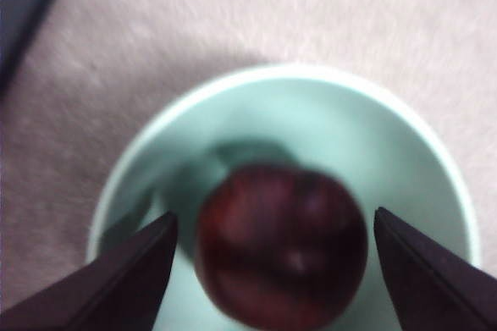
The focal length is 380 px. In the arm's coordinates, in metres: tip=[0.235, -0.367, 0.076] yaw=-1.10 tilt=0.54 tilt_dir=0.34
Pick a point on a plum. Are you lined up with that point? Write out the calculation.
Plum: at (284, 242)
Where the gripper would land: (280, 220)
Error right in the image: about 0.000 m
Error up in the image: about -0.006 m
Image right, in the arm's axes = (cos(yaw), sin(yaw)) = (cos(-1.10), sin(-1.10)) = (0.454, -0.891)
Image up, in the arm's axes = (-sin(yaw), cos(yaw)) = (0.891, 0.454)
Move = error right * image right + error up * image up = 0.000 * (0.454, -0.891) + (-0.006) * (0.891, 0.454) = (-0.005, -0.003) m
New position = tip + move = (0.235, -0.367) + (-0.005, -0.003) = (0.230, -0.370) m
Length of the move = sqrt((-0.005)^2 + (-0.003)^2) = 0.006 m
Lined up (within 0.02 m)? 0.006 < 0.02, so yes
